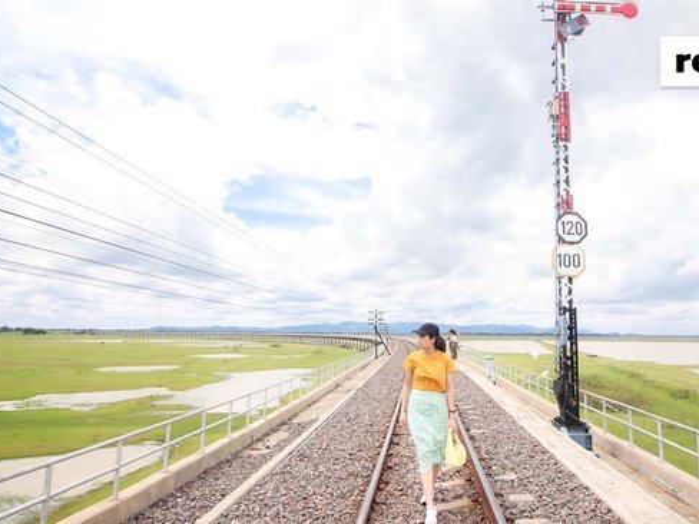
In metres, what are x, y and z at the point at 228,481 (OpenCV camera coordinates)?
(-2.03, 3.77, 8.63)

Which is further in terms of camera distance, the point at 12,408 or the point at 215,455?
the point at 12,408

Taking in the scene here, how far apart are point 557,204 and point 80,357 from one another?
2993 inches

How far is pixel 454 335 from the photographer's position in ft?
67.8

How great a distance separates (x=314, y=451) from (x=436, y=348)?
5.89 m

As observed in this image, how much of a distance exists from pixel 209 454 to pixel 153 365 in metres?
53.3

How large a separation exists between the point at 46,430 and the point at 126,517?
62.1 feet

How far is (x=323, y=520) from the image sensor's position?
645 cm

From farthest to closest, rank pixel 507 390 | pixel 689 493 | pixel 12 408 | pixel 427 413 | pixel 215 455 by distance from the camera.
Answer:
pixel 12 408
pixel 507 390
pixel 215 455
pixel 689 493
pixel 427 413

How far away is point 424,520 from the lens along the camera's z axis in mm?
6079

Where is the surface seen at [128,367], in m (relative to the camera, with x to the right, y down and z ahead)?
(-24.08, 11.64, 56.66)

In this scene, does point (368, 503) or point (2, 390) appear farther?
point (2, 390)

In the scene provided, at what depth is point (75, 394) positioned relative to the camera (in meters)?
34.7

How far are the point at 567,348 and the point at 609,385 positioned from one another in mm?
24540

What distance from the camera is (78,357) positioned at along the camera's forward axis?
240 ft

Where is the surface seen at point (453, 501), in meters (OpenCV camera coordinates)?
(1.48, 3.38, 6.74)

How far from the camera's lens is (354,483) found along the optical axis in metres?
8.02

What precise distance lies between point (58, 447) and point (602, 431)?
61.6 feet

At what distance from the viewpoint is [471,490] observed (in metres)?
7.24

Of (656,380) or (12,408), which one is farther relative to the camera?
(656,380)

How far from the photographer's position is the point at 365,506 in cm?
633

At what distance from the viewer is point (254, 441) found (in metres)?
12.1

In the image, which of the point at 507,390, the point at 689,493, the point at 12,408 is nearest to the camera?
the point at 689,493
